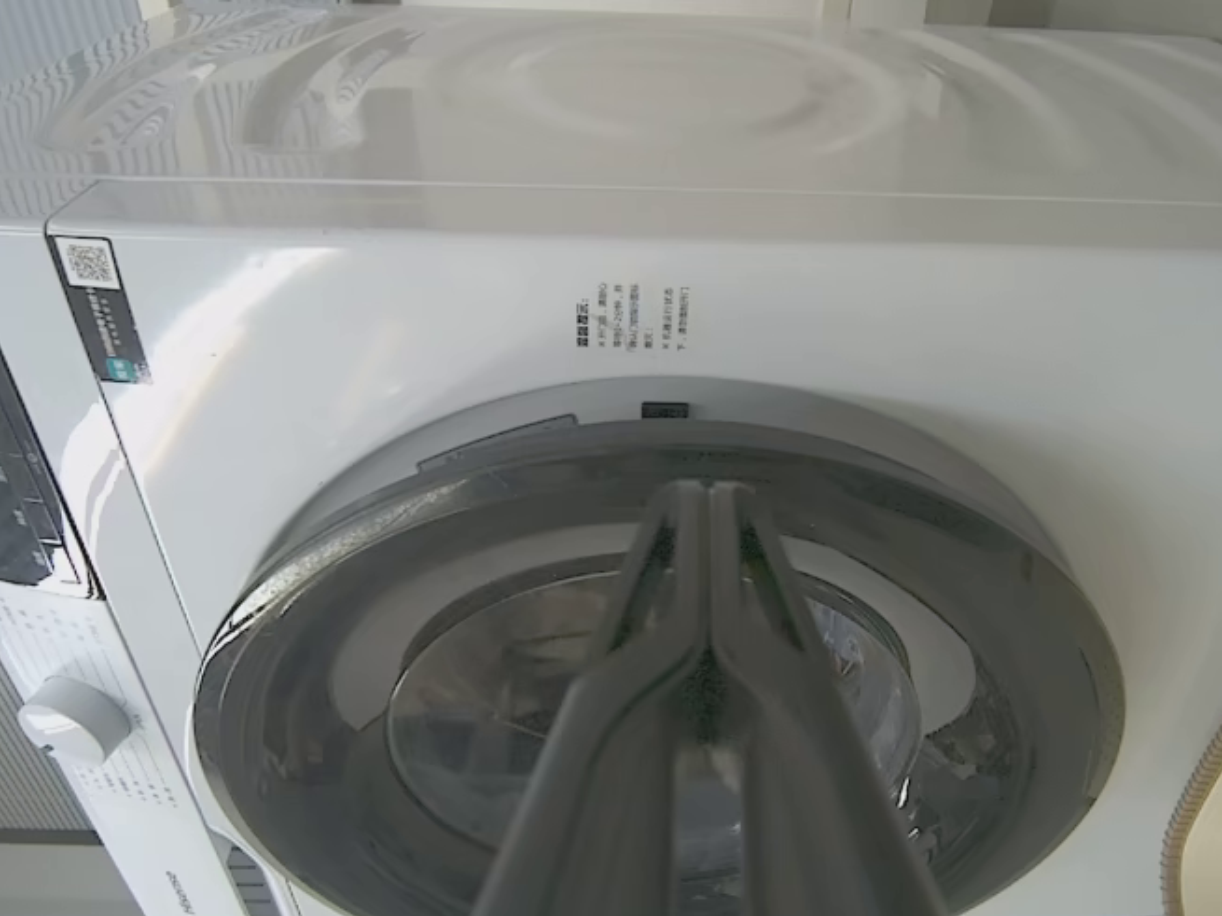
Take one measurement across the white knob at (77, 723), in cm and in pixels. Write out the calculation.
True span ~ 4.9 cm
Edges: (38, 691), (112, 751)
Span in the image = sqrt((112 - 38)**2 + (751 - 691)**2) = 95 px
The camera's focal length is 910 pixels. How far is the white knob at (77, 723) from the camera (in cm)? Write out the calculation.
Depth = focal length * true span / span in the image = 910 * 4.9 / 95 = 46.9 cm
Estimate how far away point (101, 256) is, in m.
0.339
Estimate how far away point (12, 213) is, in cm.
34.0
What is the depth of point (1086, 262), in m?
0.345
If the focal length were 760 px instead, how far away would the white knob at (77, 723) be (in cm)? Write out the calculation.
Depth = focal length * true span / span in the image = 760 * 4.9 / 95 = 39.2 cm
